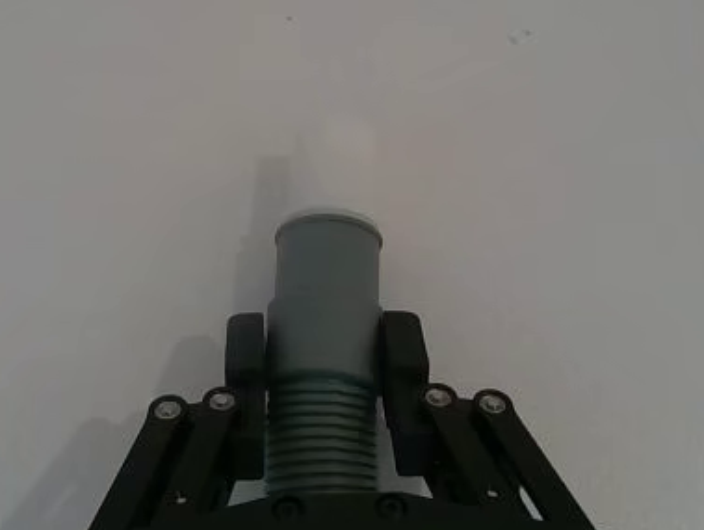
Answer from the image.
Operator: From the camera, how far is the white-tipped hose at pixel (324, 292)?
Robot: 0.165 m
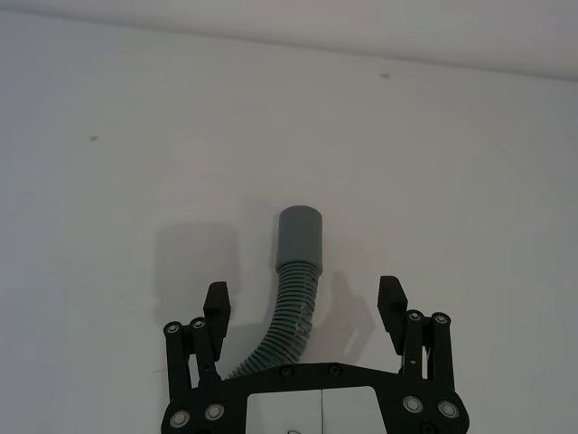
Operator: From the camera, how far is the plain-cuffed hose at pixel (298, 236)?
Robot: 0.213 m
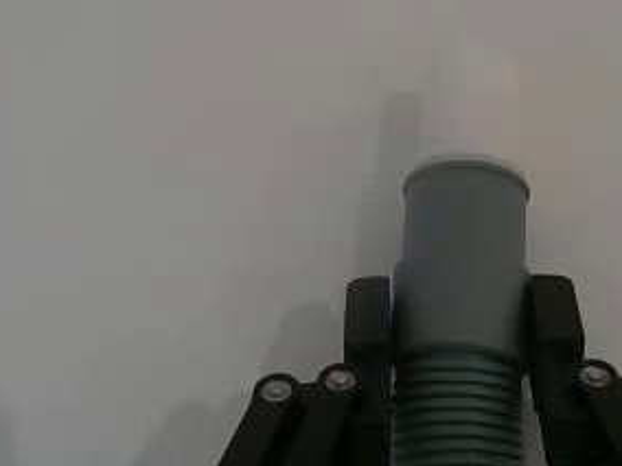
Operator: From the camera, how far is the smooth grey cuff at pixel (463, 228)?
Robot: 0.166 m
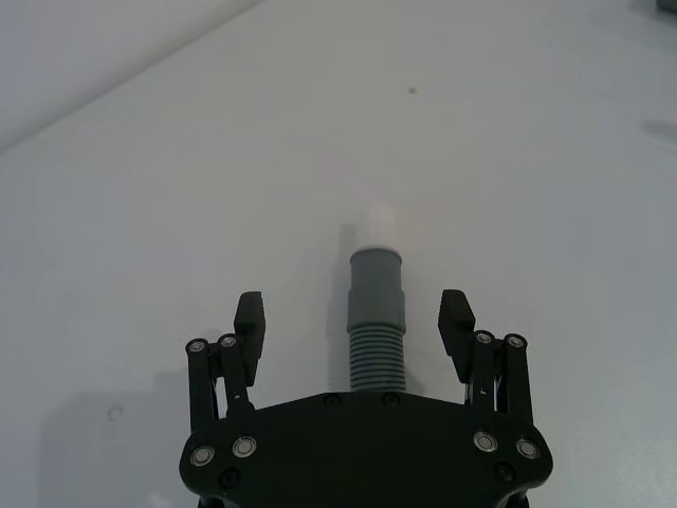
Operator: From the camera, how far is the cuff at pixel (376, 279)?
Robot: 0.192 m
